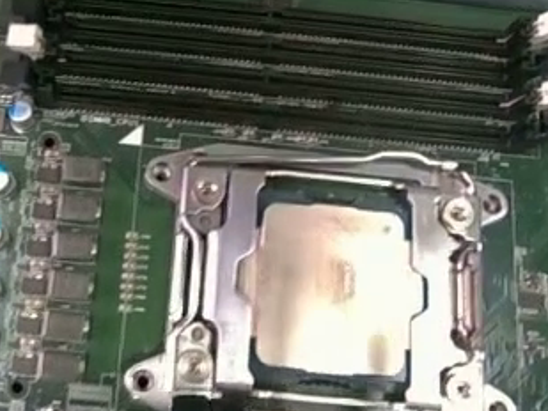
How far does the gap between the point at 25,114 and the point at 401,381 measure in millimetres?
121

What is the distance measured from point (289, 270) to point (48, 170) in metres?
0.070

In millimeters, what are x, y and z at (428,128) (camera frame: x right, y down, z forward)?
(44, -23, 211)

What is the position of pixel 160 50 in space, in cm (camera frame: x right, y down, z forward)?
(-3.3, -4.5, 19.9)

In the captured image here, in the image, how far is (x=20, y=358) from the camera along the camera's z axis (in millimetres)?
176

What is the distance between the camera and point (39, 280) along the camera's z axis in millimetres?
180

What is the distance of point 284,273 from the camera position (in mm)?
188

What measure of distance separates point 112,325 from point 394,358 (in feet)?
0.240

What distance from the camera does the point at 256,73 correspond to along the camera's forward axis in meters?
0.203

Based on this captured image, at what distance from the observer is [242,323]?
0.185 metres

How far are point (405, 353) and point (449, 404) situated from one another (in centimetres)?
1.7

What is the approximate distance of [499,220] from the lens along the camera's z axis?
0.694ft

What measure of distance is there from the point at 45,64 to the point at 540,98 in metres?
0.136

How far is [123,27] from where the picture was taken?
19.7cm

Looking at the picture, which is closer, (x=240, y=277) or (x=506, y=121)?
(x=240, y=277)

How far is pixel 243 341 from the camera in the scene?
18.4 cm

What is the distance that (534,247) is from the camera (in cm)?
21.2

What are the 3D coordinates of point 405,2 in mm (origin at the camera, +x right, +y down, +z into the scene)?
(39, -62, 218)

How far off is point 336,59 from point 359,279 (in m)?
0.064

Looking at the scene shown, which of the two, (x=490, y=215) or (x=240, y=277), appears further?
(x=490, y=215)
